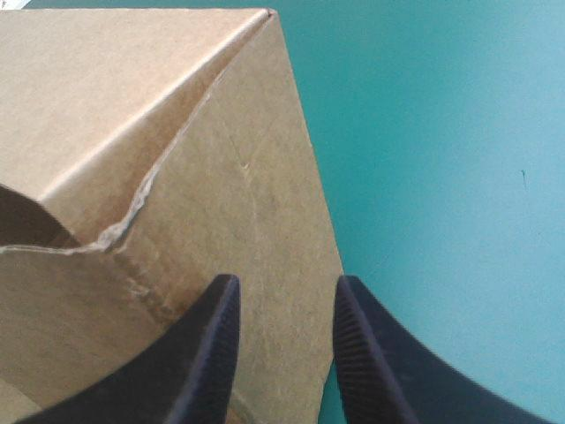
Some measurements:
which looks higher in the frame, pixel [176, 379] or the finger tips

the finger tips

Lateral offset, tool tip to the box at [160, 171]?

left: 2.9 centimeters

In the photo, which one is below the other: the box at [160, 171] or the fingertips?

the fingertips

